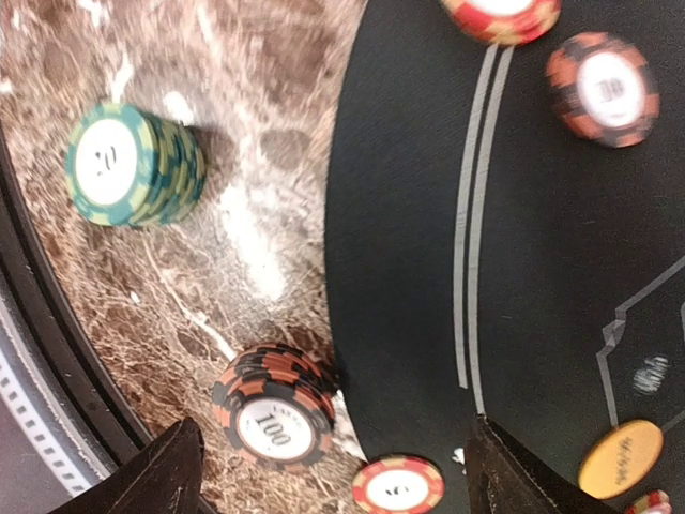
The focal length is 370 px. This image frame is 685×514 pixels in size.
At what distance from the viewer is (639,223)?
0.346ft

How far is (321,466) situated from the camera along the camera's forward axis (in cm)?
14.4

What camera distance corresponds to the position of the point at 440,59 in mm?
106

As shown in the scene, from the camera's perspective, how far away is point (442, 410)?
0.129m

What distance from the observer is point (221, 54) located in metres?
0.115

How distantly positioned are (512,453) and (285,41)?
14.0 centimetres

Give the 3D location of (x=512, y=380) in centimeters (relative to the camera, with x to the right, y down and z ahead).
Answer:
(6.9, 4.7, 12.4)

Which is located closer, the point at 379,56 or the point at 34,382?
the point at 379,56

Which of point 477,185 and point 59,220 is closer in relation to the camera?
point 477,185

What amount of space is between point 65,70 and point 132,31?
0.041m

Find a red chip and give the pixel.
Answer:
(398, 487)

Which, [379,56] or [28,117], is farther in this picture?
[28,117]

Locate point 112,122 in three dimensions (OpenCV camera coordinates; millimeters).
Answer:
(-68, -41, 94)

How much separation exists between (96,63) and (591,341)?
0.235 meters

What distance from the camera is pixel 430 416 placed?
130mm

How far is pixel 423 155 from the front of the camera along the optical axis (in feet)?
0.370

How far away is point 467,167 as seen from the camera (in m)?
0.112

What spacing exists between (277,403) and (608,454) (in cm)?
15.5
